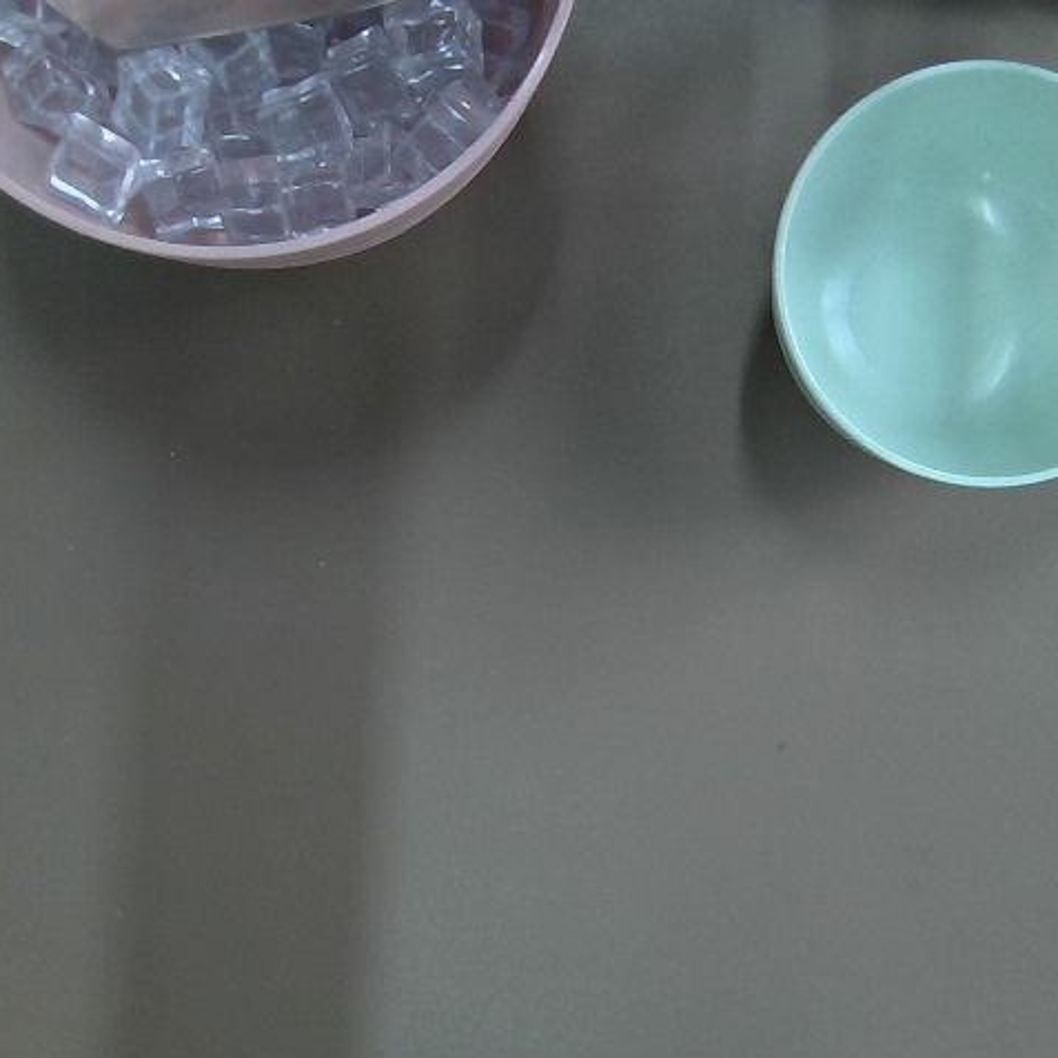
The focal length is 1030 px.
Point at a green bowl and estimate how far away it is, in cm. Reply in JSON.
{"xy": [990, 253], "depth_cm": 36.9}
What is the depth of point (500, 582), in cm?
37.1
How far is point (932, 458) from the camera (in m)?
0.338
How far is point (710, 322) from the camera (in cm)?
37.5
